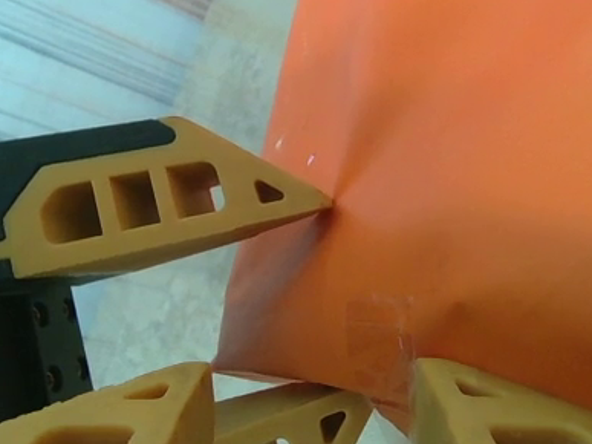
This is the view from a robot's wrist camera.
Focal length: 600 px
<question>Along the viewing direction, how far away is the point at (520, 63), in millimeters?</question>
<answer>The depth is 85 mm.</answer>
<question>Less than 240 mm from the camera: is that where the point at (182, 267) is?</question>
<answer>No.</answer>
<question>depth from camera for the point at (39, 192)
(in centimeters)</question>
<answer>Estimated at 11.1 cm.</answer>
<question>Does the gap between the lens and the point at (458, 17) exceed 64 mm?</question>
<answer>Yes.</answer>
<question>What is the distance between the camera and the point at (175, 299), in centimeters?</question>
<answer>Maybe 43.7 cm.</answer>
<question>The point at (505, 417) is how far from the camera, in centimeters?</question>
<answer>Roughly 7.5 cm from the viewpoint.</answer>
